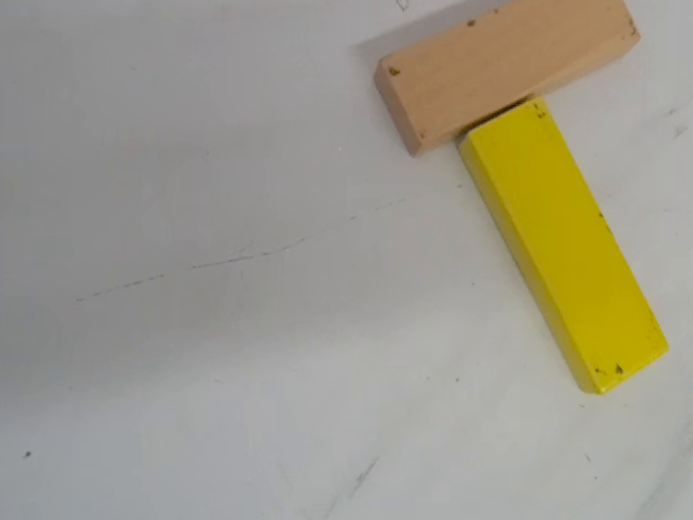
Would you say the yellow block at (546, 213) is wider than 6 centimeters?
no
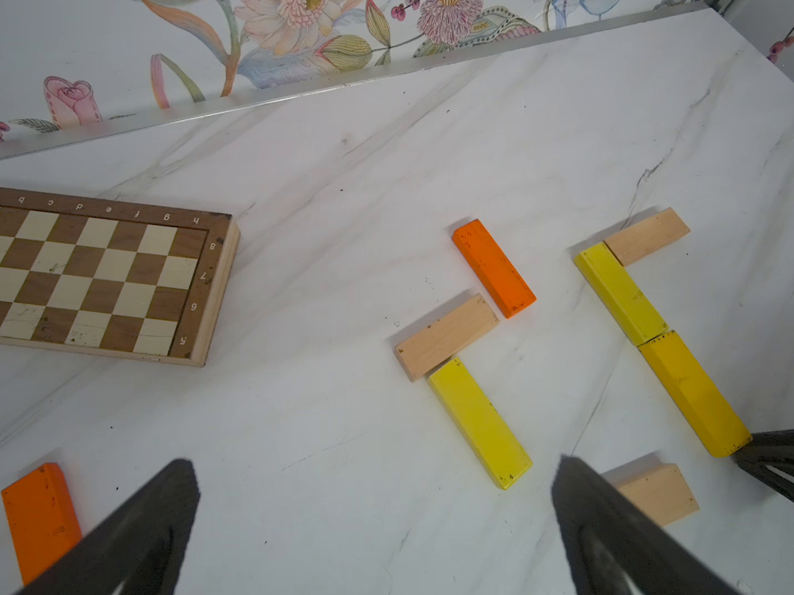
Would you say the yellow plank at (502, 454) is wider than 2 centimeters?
yes
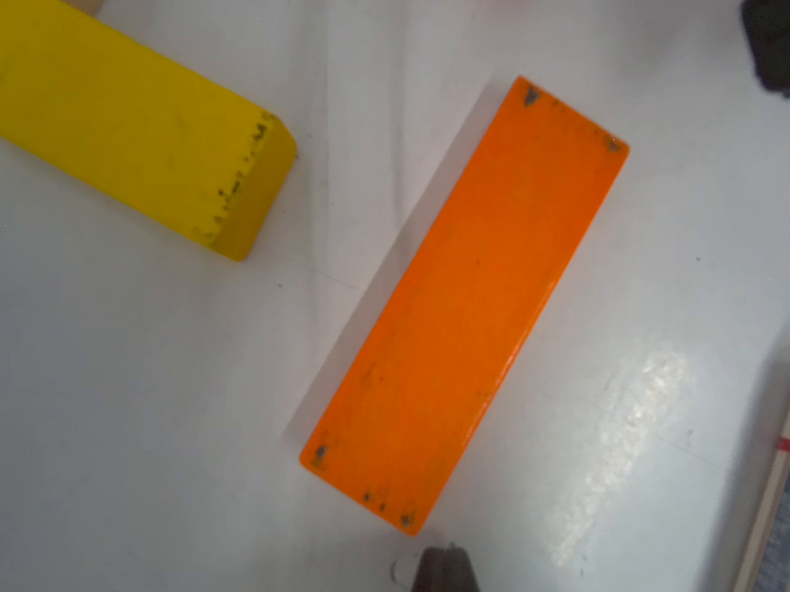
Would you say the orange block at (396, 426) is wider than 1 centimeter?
yes
